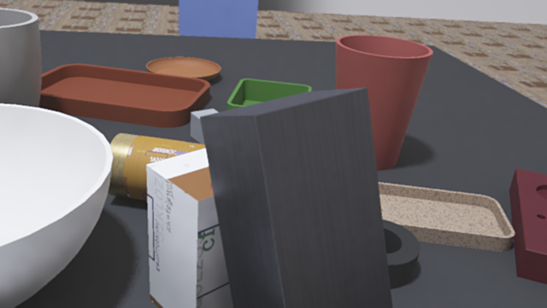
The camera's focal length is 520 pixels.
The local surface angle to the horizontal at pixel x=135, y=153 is 38 degrees.
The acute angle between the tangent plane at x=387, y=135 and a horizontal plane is 83 degrees.
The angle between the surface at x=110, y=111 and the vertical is 0 degrees.
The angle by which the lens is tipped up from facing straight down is 65 degrees.
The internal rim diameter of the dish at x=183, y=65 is 9.5 centimeters.
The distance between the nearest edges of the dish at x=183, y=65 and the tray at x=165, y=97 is 0.4 centimeters.
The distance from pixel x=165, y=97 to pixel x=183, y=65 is 13.5 centimeters.
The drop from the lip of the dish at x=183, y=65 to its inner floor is 1.1 centimeters.
